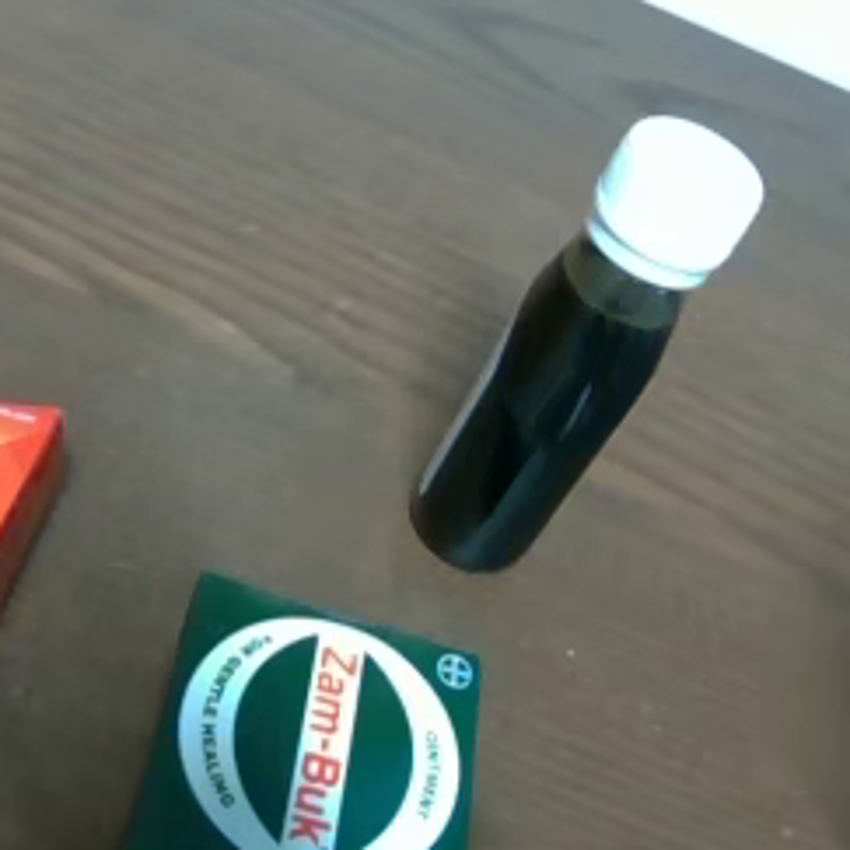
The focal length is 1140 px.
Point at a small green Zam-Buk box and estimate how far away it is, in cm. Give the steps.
Position in the image: (306, 788)
Endpoints: (158, 738), (466, 819)
Size in the image = √((466 - 158)² + (819 - 738)²) = 318 px
Real size ≈ 6.0 cm
Depth = focal length · real size / size in the image = 1140 · 6.0 / 318 = 21.5 cm
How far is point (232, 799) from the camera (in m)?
0.205
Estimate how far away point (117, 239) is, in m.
0.325
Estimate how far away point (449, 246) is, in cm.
37.2
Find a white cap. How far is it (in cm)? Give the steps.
Position in the image: (680, 187)
Endpoints: (633, 270), (716, 132)
Size in the image = √((716 - 633)² + (270 - 132)²) = 161 px
Real size ≈ 3.3 cm
Depth = focal length · real size / size in the image = 1140 · 3.3 / 161 = 23.4 cm
